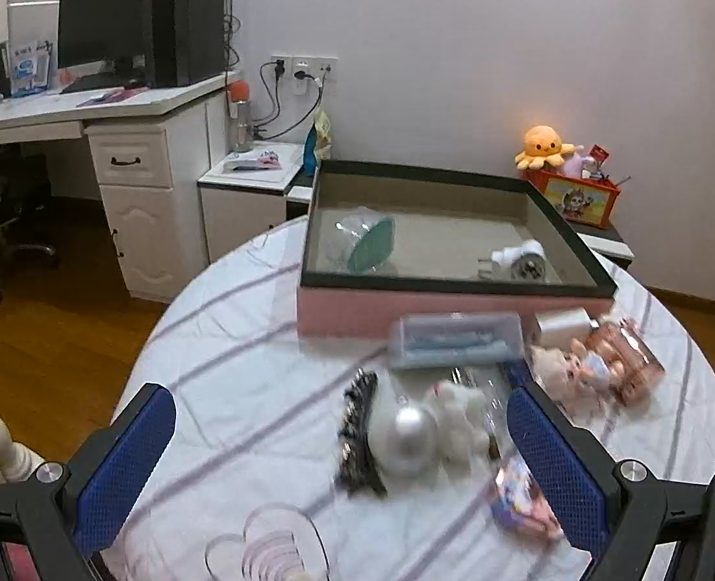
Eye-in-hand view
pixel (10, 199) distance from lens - 1126 mm
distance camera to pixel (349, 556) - 181 mm
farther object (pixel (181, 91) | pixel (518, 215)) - pixel (181, 91)
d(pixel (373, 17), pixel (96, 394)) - 1510 mm
